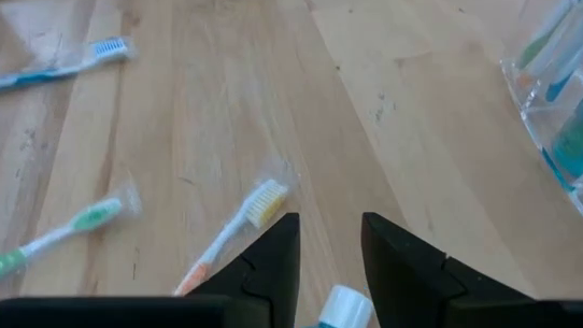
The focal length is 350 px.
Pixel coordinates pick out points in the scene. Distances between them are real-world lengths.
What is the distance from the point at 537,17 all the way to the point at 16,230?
1.456ft

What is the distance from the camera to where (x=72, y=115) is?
0.297 meters

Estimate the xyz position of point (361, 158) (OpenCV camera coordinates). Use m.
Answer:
(0.048, -0.004, 0.236)

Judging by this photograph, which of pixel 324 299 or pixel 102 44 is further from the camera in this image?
pixel 102 44

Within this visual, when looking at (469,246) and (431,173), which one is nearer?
(469,246)

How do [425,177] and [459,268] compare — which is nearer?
[459,268]

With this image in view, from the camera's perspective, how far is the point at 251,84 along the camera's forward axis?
0.963ft

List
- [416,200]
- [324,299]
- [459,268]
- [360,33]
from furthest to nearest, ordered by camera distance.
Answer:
1. [360,33]
2. [416,200]
3. [324,299]
4. [459,268]

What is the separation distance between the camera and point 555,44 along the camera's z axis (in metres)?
0.220

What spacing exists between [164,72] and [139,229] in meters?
0.158

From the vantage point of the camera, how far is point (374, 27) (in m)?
0.320

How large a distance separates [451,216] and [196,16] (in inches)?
12.45

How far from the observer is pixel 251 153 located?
24.9 cm

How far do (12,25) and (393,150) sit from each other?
454 millimetres

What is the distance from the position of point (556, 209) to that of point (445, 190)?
0.201ft

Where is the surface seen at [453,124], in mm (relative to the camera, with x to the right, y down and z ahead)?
(114, -28, 244)

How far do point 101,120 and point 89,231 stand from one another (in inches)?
4.11

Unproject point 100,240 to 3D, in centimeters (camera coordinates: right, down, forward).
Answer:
(-12.2, 4.9, 22.1)

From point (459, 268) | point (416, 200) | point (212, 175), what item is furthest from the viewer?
point (212, 175)

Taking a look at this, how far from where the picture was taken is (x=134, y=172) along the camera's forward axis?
251 millimetres

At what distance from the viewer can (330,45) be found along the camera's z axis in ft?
1.023

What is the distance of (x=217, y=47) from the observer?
33.0 cm

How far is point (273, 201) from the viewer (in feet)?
0.716
